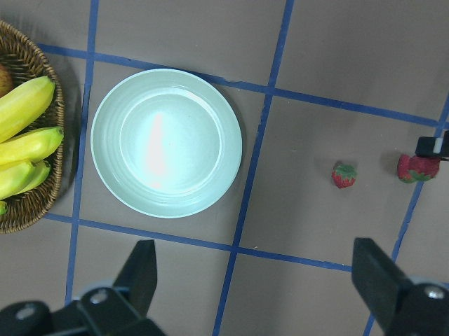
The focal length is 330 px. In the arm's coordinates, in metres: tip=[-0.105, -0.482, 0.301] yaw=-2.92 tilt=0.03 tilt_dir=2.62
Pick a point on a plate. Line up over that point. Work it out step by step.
Plate: at (165, 136)
Spot straight below the gripper: (239, 149)
Offset right in the image ~ -0.099 m
Offset up in the image ~ 0.017 m
Image right, in the arm's axes = (cos(yaw), sin(yaw)) = (cos(-2.92), sin(-2.92)) = (-0.976, -0.220)
Image up, in the arm's axes = (-sin(yaw), cos(yaw)) = (0.220, -0.976)
Move = offset right * image right + offset up * image up = -0.099 * (-0.976, -0.220) + 0.017 * (0.220, -0.976) = (0.100, 0.005) m
Target = tip + move = (-0.105, -0.482) + (0.100, 0.005) = (-0.005, -0.477) m
Distance to move = sqrt(0.100**2 + 0.005**2) = 0.100 m
Lined up before the move (within 0.02 m)? 0.100 >= 0.02, so no
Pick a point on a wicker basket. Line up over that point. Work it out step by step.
Wicker basket: at (25, 61)
Spot straight below the gripper: (239, 149)
Offset right in the image ~ -0.269 m
Offset up in the image ~ 0.117 m
Image right, in the arm's axes = (cos(yaw), sin(yaw)) = (cos(-2.92), sin(-2.92)) = (-0.976, -0.220)
Image up, in the arm's axes = (-sin(yaw), cos(yaw)) = (0.220, -0.976)
Move = offset right * image right + offset up * image up = -0.269 * (-0.976, -0.220) + 0.117 * (0.220, -0.976) = (0.288, -0.055) m
Target = tip + move = (-0.105, -0.482) + (0.288, -0.055) = (0.183, -0.537) m
Distance to move = sqrt(0.288**2 + (-0.055)**2) = 0.293 m
Lined up before the move (within 0.02 m)? 0.293 >= 0.02, so no
